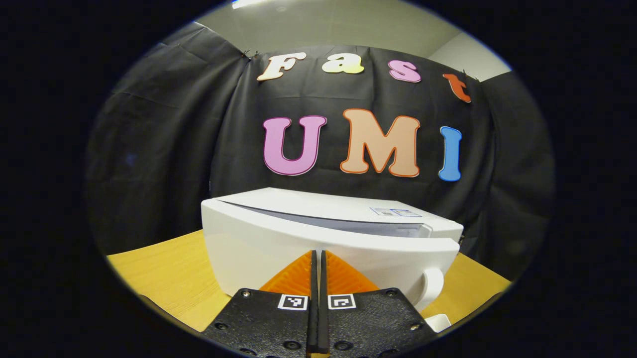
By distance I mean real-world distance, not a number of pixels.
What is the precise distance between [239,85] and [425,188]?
1.22 meters

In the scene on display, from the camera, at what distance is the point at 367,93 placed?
1.921ft

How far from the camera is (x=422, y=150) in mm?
549

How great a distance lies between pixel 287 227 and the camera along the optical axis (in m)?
0.15

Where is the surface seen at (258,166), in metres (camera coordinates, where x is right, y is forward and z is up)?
(-0.279, 0.709, 0.084)

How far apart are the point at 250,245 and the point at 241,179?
64.8cm

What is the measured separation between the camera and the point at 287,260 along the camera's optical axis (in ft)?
0.47

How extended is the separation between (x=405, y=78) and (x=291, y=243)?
36.94 inches

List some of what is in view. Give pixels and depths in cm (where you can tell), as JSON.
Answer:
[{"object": "white microwave", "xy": [308, 233], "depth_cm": 14.3}, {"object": "door handle", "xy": [434, 289]}]

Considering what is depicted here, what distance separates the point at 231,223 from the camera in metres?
0.16

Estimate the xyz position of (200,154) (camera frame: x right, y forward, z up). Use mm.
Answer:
(-579, 623, 155)

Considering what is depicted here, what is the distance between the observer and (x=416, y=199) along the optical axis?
0.56 m

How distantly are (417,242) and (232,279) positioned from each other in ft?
0.83

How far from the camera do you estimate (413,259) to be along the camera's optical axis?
0.11 m

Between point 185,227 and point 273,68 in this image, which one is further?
point 273,68

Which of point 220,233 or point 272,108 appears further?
point 272,108

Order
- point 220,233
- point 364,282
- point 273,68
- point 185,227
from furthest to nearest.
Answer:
point 273,68
point 185,227
point 220,233
point 364,282

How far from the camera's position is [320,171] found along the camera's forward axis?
619 mm
